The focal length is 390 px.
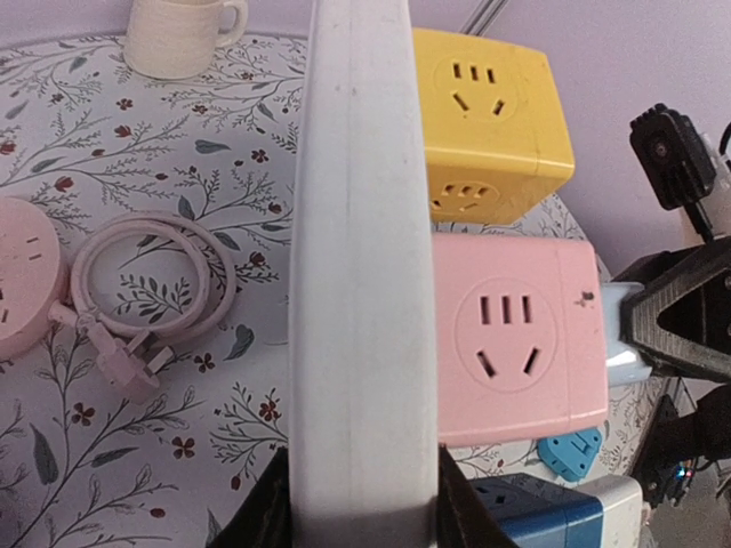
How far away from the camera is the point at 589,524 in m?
0.09

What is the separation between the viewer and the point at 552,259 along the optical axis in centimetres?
10.5

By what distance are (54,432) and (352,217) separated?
211 mm

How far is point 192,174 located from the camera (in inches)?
11.41

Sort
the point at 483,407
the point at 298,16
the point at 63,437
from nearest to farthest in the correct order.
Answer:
the point at 483,407 → the point at 63,437 → the point at 298,16

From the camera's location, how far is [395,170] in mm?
85

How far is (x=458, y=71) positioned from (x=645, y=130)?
12.8 cm

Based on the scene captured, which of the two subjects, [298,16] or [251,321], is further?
[298,16]

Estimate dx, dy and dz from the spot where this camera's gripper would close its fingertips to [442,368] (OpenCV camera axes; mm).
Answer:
(20, -27, 0)

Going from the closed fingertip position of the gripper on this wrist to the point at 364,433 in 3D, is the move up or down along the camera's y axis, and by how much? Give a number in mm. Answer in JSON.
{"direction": "up", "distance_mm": 21}

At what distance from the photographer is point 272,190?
1.049ft

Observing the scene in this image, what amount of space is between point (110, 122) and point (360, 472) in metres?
0.35

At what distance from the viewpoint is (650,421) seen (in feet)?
1.35

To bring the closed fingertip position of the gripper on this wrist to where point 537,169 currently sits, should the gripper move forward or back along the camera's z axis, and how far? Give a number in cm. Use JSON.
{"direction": "forward", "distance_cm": 2.0}

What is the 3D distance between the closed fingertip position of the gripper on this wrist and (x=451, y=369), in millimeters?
35

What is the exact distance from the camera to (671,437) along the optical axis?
36.3 centimetres

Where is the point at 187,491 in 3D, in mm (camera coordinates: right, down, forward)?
(-97, 124, 178)

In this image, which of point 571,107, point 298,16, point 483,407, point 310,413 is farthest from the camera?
point 571,107

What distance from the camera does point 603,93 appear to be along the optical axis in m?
0.53

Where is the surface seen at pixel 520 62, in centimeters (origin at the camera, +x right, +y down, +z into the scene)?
(5.9, -7.7, 12.2)

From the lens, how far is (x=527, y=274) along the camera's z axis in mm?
103

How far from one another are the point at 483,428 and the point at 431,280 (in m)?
0.04

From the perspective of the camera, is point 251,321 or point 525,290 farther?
point 251,321

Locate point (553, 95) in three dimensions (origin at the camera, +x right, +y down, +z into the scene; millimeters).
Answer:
(70, -63, 121)

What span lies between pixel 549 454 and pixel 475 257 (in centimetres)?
28.2

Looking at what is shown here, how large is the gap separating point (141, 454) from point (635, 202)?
714 mm

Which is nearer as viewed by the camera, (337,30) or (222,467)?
(337,30)
